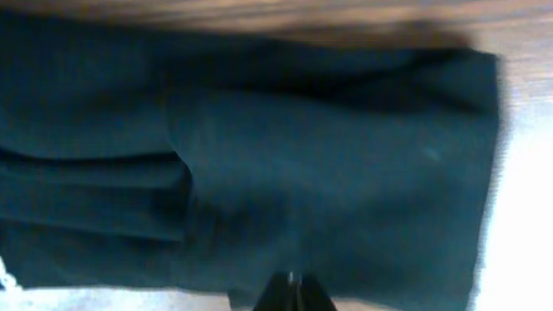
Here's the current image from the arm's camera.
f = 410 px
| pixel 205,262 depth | 215 mm. |
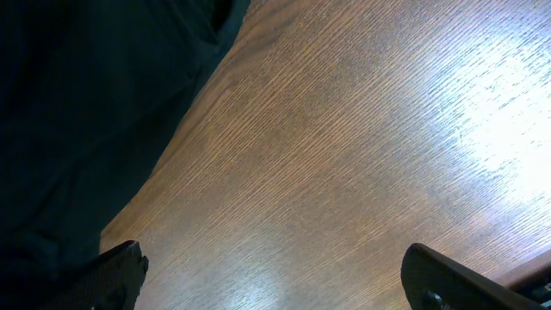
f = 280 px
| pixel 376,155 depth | 227 mm. |
